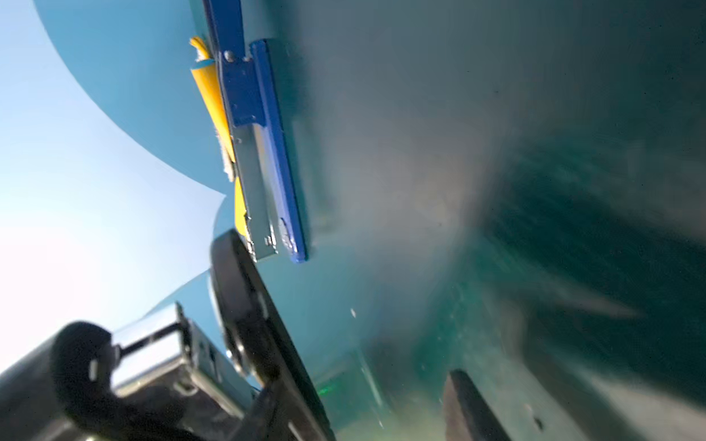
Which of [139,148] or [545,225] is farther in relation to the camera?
[139,148]

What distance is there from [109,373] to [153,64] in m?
0.61

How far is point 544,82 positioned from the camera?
6.7 centimetres

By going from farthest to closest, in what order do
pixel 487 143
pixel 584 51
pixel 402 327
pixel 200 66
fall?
pixel 200 66 → pixel 402 327 → pixel 487 143 → pixel 584 51

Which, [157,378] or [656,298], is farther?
[157,378]

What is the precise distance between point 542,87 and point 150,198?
27.90 inches

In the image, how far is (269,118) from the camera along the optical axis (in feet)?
0.79

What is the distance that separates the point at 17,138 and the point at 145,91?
184mm

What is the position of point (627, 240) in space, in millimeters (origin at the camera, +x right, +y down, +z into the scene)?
(45, 3, 63)

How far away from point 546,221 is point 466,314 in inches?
1.79

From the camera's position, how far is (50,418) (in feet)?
0.33

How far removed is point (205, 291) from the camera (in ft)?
2.50

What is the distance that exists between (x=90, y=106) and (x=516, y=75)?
68.7 centimetres

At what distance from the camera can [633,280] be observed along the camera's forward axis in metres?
0.06

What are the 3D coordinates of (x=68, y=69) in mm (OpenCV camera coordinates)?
(-423, -212, 555)

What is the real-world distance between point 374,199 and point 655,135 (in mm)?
102

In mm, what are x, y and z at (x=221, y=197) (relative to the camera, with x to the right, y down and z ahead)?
(-244, -44, 713)

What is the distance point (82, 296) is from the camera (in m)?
0.67

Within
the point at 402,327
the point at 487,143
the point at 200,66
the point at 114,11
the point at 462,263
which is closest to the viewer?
the point at 487,143

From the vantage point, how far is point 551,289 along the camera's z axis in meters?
0.08

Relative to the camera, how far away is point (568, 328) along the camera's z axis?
0.08m

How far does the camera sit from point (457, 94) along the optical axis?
0.09 meters

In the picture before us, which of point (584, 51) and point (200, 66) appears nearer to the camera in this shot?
point (584, 51)
